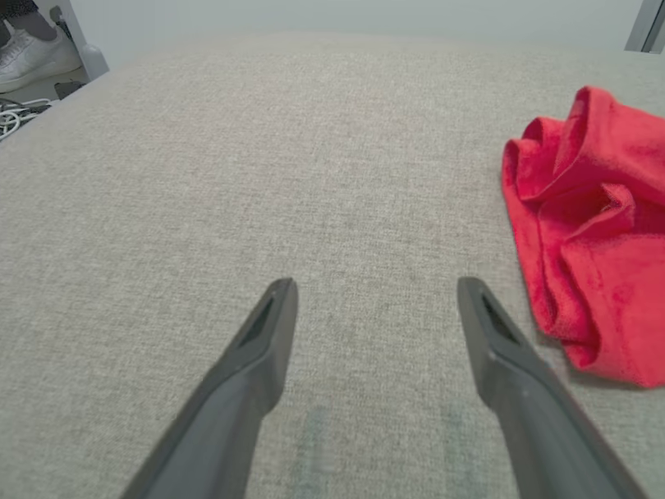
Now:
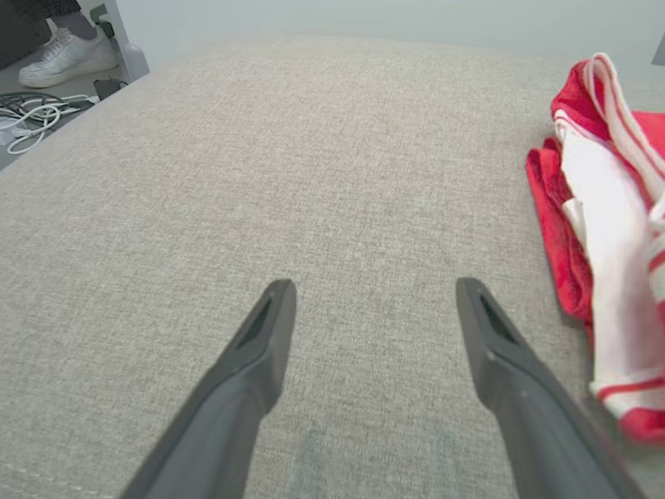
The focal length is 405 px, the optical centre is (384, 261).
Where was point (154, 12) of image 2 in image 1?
[111, 10]
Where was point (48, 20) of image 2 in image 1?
[5, 21]
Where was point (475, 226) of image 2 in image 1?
[443, 237]
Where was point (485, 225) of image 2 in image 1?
[454, 234]
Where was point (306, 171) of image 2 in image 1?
[260, 181]
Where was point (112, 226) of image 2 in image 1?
[45, 253]
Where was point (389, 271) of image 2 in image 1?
[350, 292]
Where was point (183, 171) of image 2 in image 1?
[126, 186]
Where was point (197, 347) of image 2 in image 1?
[136, 391]
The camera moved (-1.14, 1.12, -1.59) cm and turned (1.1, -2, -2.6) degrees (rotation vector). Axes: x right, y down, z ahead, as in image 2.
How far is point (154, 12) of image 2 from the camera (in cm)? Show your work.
Match in image 1: (111, 10)
Lens distortion: too large to triangulate
Estimated depth ≈ 74.8 cm
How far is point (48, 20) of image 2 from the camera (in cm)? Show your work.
Match in image 1: (5, 21)
Lens distortion: too large to triangulate
Estimated depth ≈ 128.5 cm
